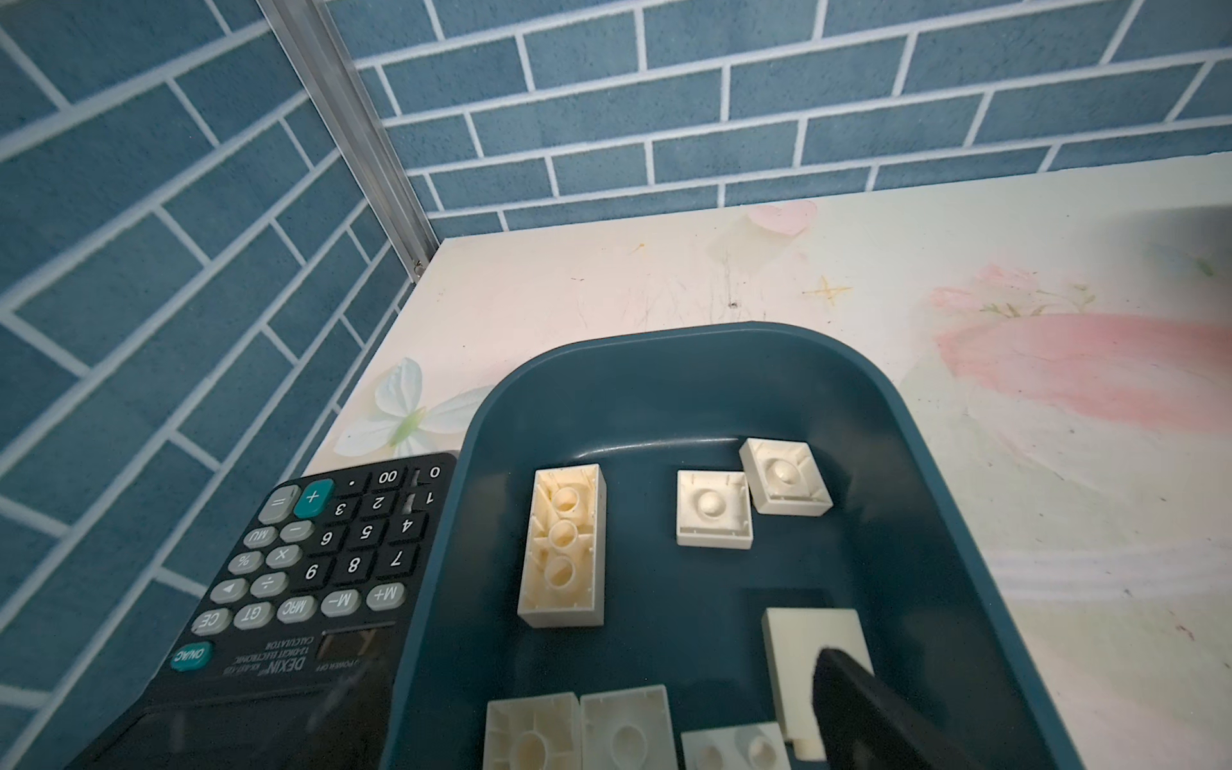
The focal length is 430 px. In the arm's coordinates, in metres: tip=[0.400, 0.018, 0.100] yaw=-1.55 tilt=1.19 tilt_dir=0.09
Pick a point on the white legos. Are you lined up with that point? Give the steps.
White legos: pixel (563, 547)
Going straight down, the gripper lands at: (636, 714)
Offset right in the image ≈ -0.028 m
Offset up in the image ≈ 0.056 m
Image right, in the arm's axes = (cos(yaw), sin(yaw)) = (cos(-1.55), sin(-1.55)) = (0.021, -1.000)
Image up, in the arm's axes = (-sin(yaw), cos(yaw)) = (1.000, 0.021)
Move = offset right × image right + offset up × image up = -0.028 × (0.021, -1.000) + 0.056 × (1.000, 0.021) = (0.055, 0.029) m
New position = tip + move = (0.400, 0.018) + (0.055, 0.029) = (0.455, 0.047) m
Length of the move = √(0.055² + 0.029²) = 0.062 m
Lined up (within 0.02 m)? 0.062 ≥ 0.02, so no
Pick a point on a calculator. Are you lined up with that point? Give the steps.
Calculator: pixel (299, 567)
Going straight down, the gripper lands at: (636, 714)
Offset right in the image ≈ -0.159 m
Offset up in the image ≈ 0.058 m
Image right, in the arm's axes = (cos(yaw), sin(yaw)) = (cos(-1.55), sin(-1.55)) = (0.021, -1.000)
Image up, in the arm's axes = (-sin(yaw), cos(yaw)) = (1.000, 0.021)
Move = offset right × image right + offset up × image up = -0.159 × (0.021, -1.000) + 0.058 × (1.000, 0.021) = (0.055, 0.160) m
New position = tip + move = (0.400, 0.018) + (0.055, 0.160) = (0.455, 0.178) m
Length of the move = √(0.055² + 0.160²) = 0.169 m
Lined up (within 0.02 m)? 0.169 ≥ 0.02, so no
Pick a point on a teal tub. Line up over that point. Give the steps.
Teal tub: pixel (666, 373)
Going straight down, the gripper lands at: (636, 714)
Offset right in the image ≈ 0.024 m
Offset up in the image ≈ 0.125 m
Image right, in the arm's axes = (cos(yaw), sin(yaw)) = (cos(-1.55), sin(-1.55)) = (0.021, -1.000)
Image up, in the arm's axes = (-sin(yaw), cos(yaw)) = (1.000, 0.021)
Move = offset right × image right + offset up × image up = 0.024 × (0.021, -1.000) + 0.125 × (1.000, 0.021) = (0.126, -0.021) m
New position = tip + move = (0.400, 0.018) + (0.126, -0.021) = (0.526, -0.003) m
Length of the move = √(0.126² + (-0.021)²) = 0.128 m
Already lined up (within 0.02 m)? 0.128 ≥ 0.02, so no
